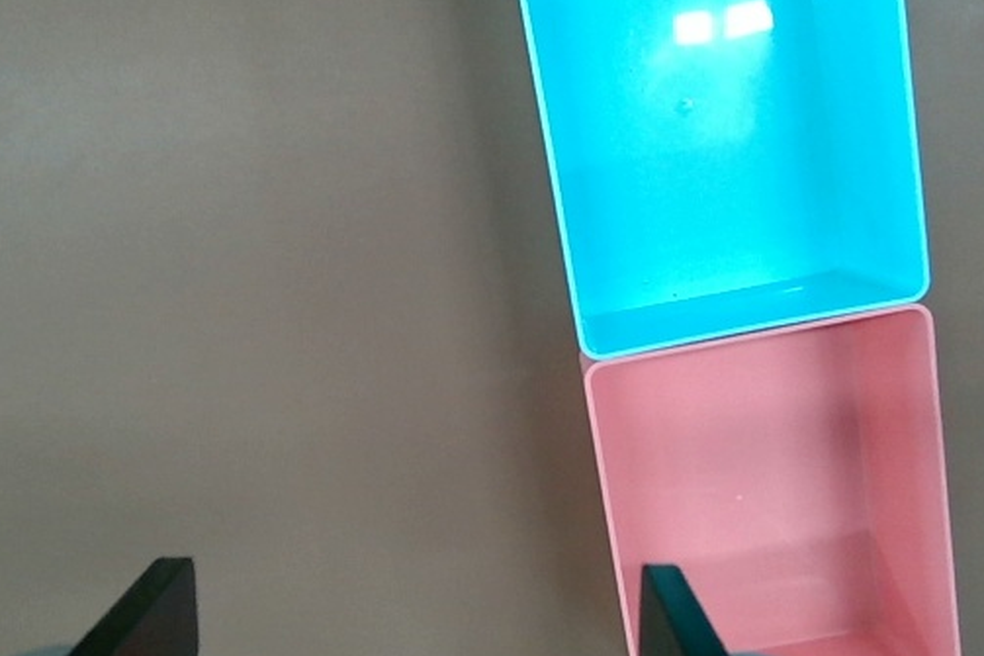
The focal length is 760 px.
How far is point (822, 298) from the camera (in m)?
0.545
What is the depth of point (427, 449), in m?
0.630
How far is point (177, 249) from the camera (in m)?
0.602
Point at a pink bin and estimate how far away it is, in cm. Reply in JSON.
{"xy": [771, 463], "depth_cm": 63.5}
